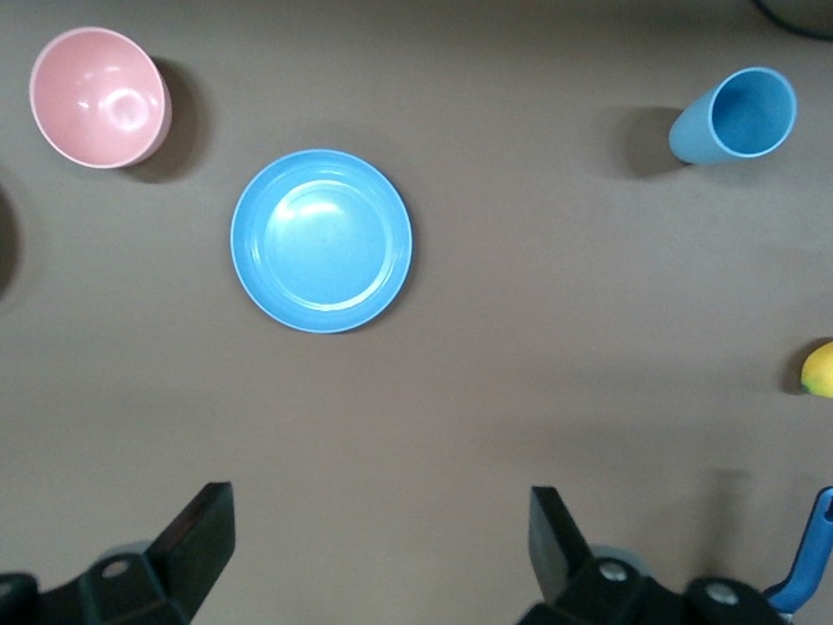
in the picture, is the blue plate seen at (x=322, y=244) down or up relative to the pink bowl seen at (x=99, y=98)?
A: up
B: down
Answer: B
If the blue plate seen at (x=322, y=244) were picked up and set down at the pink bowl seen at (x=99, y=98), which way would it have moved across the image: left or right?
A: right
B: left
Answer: B
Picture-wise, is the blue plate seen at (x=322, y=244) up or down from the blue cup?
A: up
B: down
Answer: B
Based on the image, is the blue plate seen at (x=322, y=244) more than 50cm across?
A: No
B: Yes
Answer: A
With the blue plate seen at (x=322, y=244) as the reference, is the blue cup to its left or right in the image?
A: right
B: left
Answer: A
